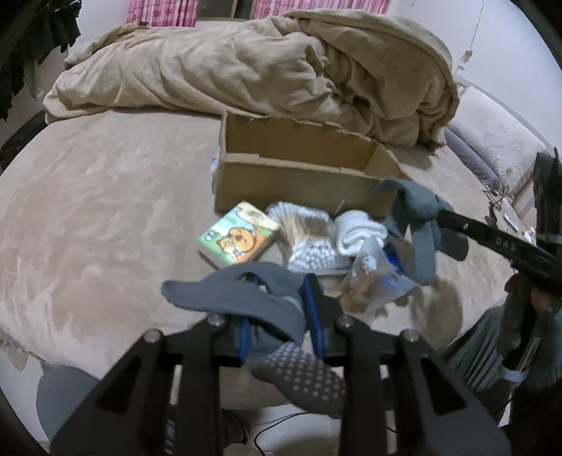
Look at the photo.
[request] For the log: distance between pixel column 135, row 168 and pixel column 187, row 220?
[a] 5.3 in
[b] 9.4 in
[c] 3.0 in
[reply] a
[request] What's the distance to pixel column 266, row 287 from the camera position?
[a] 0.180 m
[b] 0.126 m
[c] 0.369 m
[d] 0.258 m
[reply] b
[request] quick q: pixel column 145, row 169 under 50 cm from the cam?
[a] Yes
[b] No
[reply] a
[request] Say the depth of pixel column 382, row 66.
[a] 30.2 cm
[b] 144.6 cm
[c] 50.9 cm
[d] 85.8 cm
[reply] a
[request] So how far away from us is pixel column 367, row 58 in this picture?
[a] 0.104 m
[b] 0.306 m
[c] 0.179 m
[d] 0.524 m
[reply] b
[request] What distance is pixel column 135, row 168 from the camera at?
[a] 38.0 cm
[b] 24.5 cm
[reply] b
